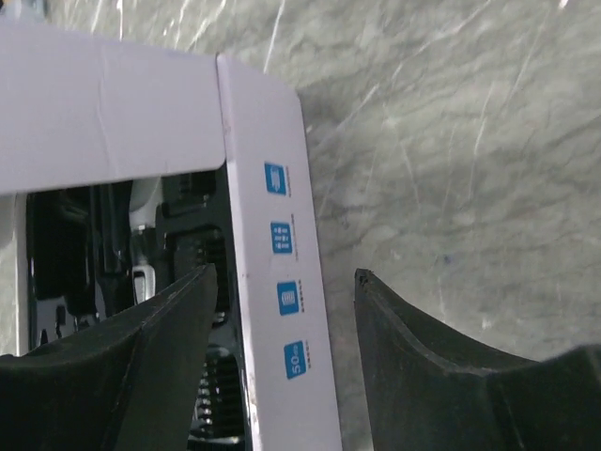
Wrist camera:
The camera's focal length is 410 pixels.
<question>How much more distant from the viewpoint is the point at (69, 299) than the point at (89, 362)?</question>
<answer>Around 9.3 inches</answer>
<question>Roughly how far is the clipper located at (142, 236) from the point at (454, 247) in the actual scene?</question>
<answer>Around 6.9 inches</answer>
<question>How far away does the clipper located at (142, 236) sit from the point where this was shot?</question>
<answer>Around 9.6 inches</answer>
